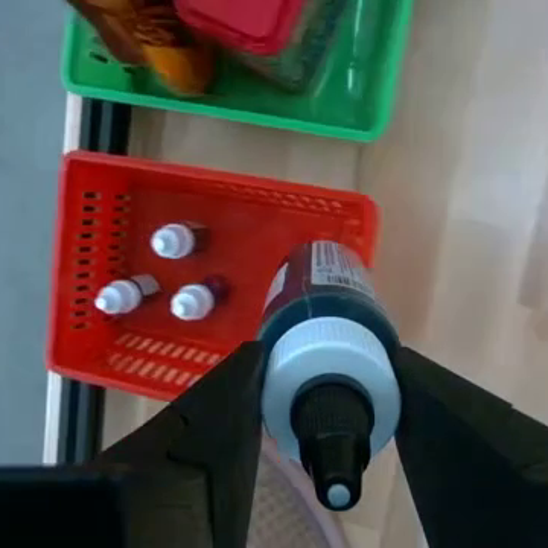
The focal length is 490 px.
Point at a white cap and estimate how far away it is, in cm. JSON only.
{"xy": [194, 302], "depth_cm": 25.5}
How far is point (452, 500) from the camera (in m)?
0.074
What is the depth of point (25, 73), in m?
1.178
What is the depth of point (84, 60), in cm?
23.6
